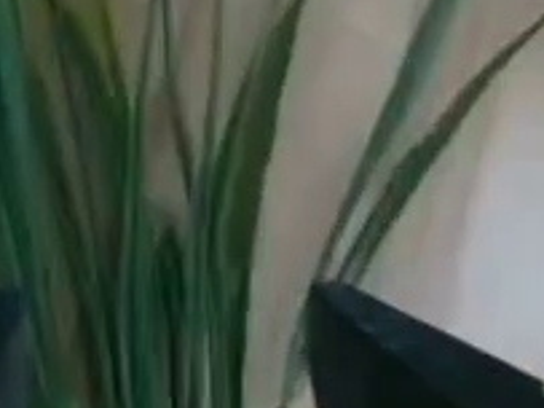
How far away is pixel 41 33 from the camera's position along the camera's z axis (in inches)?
6.12

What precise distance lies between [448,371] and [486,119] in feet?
0.442

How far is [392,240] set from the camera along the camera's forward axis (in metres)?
0.189

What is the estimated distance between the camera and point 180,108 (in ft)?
0.551

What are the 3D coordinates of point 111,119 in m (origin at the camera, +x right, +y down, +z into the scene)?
(-0.030, -0.016, 0.159)

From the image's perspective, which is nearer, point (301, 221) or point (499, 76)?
point (301, 221)

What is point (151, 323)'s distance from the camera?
0.155 m

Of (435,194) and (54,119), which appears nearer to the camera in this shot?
(54,119)

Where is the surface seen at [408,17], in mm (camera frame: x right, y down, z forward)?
(29, -42, 205)

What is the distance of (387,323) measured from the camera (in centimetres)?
9.7

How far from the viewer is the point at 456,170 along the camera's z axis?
0.665 ft

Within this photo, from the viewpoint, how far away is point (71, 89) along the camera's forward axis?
0.156 metres

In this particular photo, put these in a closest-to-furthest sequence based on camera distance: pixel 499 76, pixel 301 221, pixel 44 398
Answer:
pixel 44 398 < pixel 301 221 < pixel 499 76

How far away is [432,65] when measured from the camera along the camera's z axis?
0.205 m

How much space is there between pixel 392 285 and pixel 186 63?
0.204 feet

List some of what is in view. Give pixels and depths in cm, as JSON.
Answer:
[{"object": "white spray", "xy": [129, 205], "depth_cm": 15.8}]

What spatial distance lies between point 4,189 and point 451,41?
113 mm
